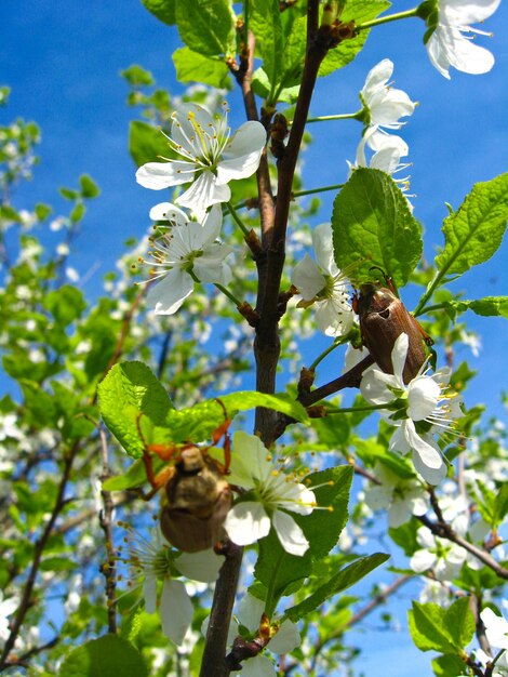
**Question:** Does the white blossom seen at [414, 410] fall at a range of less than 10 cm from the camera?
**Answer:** no

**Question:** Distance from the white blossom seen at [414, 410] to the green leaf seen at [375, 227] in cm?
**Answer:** 3.7 cm

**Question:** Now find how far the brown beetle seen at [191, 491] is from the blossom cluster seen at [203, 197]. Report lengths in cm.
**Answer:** 7.8 cm

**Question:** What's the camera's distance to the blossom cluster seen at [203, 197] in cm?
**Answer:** 20.7 cm

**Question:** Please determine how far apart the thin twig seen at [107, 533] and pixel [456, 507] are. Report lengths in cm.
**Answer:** 14.7 cm

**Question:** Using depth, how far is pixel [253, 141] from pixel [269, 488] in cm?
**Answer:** 7.7 cm

